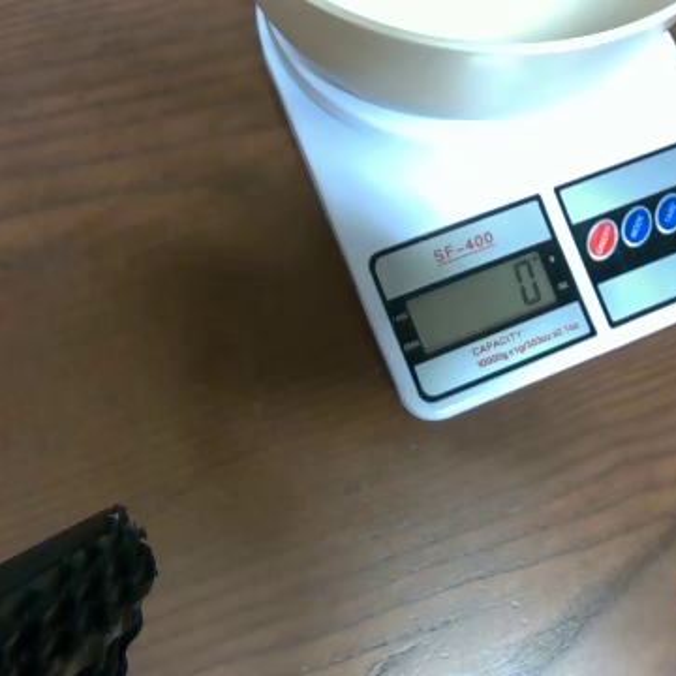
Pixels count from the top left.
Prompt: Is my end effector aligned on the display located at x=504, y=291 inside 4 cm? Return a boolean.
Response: True

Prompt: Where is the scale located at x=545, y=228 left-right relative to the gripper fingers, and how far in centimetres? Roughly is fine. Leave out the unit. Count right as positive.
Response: 4

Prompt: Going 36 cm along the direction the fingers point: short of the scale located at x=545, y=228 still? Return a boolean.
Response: False

